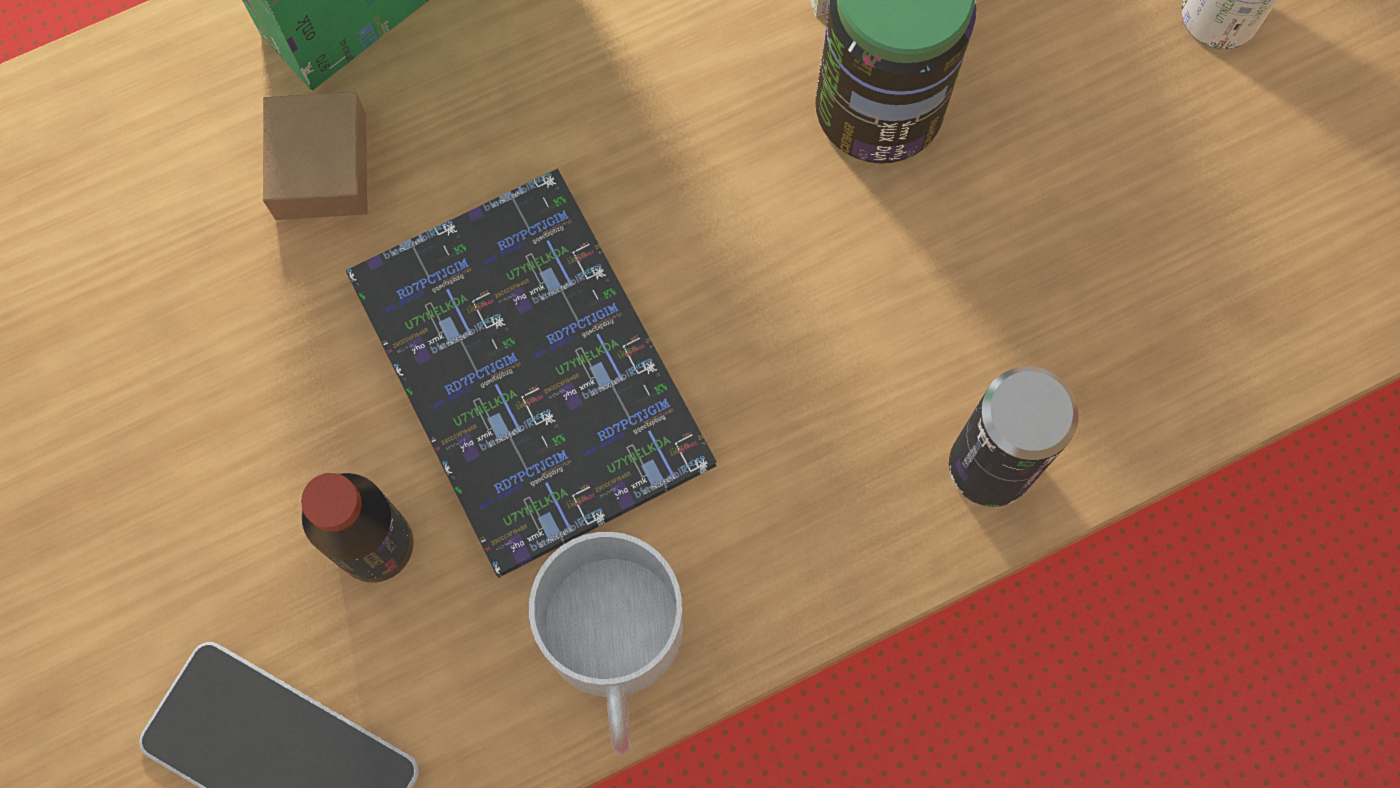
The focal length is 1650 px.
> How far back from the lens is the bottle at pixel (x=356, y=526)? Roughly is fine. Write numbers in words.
ninety-one centimetres
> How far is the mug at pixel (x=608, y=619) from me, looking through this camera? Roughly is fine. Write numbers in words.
one hundred centimetres
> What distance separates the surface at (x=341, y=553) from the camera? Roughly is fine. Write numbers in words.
ninety-two centimetres
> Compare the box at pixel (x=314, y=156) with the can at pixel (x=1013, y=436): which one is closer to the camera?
the can
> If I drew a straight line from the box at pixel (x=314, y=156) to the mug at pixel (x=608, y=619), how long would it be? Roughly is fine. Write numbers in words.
thirty-five centimetres
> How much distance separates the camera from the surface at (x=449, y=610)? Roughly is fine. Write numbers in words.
one hundred one centimetres
